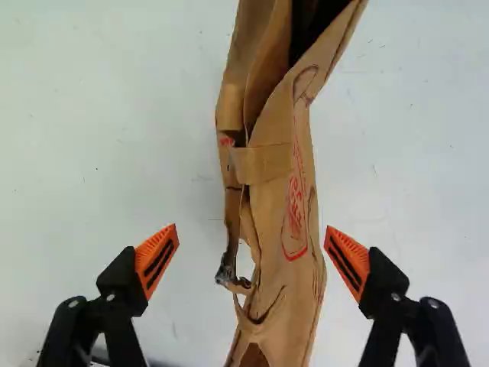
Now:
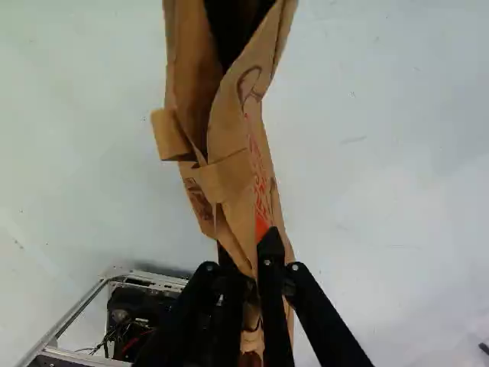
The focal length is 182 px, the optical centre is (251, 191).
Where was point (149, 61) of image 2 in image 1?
[110, 96]
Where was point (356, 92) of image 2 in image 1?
[378, 168]
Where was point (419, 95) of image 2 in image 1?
[452, 178]
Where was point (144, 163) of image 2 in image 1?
[91, 224]
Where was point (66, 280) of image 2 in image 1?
out of view
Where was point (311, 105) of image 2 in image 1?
[320, 176]
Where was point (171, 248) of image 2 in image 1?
hidden
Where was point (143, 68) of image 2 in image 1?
[101, 104]
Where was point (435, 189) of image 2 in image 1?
[452, 284]
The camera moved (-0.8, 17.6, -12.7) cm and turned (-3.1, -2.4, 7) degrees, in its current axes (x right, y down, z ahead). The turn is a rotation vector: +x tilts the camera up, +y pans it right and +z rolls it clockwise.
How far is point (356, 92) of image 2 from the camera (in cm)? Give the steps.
Match in image 1: (378, 168)
Lens distortion: small
Corrected for the turn = (378, 168) rotated by (3.1, 2.4, -7) degrees = (387, 141)
Shift in y = 141 - 92 = 49 px
Pixels from centre = 141 - 191 = -50 px
Depth = (focal length * move down - pixels from centre * move ahead) / shift = (182 * 17.6 - (-50) * (-12.7)) / 49 = (3203.2 - 635) / 49 = 2568.2 / 49 = 52.4 cm
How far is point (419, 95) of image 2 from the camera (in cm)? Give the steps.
Match in image 1: (452, 178)
Lens distortion: too large to triangulate
Depth ~ 53.4 cm
